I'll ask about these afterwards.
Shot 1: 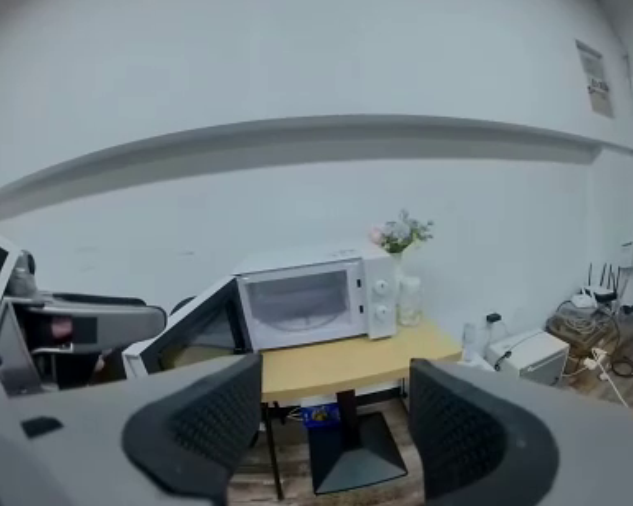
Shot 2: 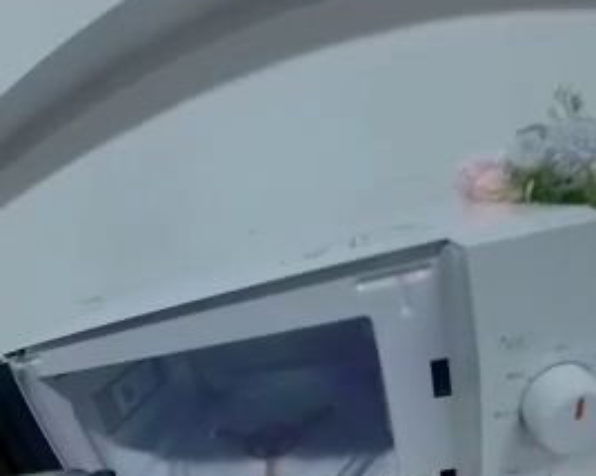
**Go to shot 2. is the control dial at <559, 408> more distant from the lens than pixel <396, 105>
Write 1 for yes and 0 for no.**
0

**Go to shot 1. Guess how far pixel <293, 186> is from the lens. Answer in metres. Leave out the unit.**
1.049

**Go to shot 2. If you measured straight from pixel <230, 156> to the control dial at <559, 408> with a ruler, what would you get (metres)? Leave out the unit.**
0.621

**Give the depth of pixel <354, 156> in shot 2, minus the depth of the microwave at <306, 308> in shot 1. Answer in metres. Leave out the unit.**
-0.264

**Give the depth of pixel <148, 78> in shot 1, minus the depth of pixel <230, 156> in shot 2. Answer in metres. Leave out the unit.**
0.151

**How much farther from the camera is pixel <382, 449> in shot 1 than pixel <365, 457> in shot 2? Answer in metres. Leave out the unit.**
0.664

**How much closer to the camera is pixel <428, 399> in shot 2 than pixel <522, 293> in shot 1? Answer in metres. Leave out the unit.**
1.042

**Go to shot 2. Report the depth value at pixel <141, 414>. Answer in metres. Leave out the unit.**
0.359

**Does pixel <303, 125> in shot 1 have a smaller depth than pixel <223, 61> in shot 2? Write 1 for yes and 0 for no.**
0

